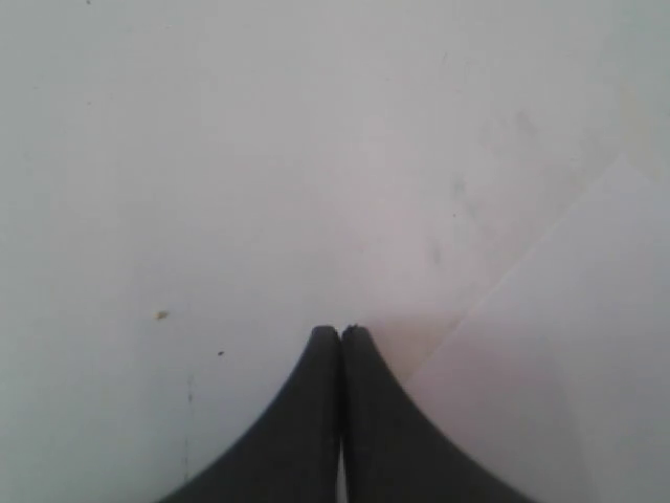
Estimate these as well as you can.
Query: Give the 3D distance separating the point at [235, 450] and the point at [488, 34].
Result: ~19.3 cm
Query: At what distance from the camera does the point at [488, 34] appear?
Result: ~21.0 cm
Query: Which lies at a shorter distance from the camera: the point at [302, 341] or the point at [235, 450]?
Result: the point at [235, 450]
Query: The point at [585, 334] is how far from the camera?
Result: ~17.0 cm
Query: Tell me how far into the scene the point at [304, 485] sits, measured from the camera.
Result: ~6.1 cm
